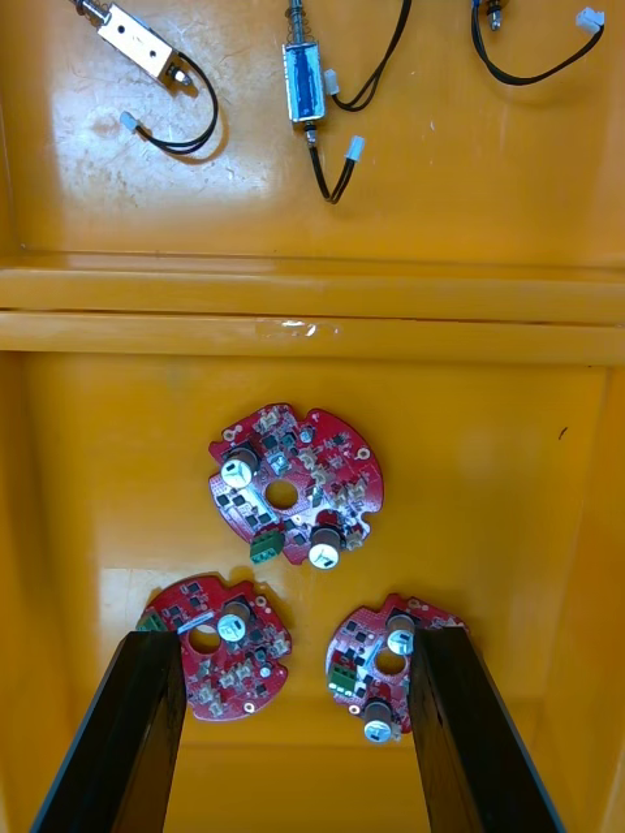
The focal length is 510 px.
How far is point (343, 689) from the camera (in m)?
0.297
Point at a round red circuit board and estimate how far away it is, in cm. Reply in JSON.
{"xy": [352, 657], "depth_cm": 30.4}
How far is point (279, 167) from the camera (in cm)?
23.5
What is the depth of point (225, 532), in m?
0.286
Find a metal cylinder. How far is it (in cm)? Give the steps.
Location: (378, 721)
Endpoints: (365, 722), (392, 722)
Size in pixels = 392 - 365 = 27 px
Actual size: about 1.6 cm
Distance from the camera = focal length * actual size / size in pixels = 510 * 1.6 / 27 = 30.2 cm
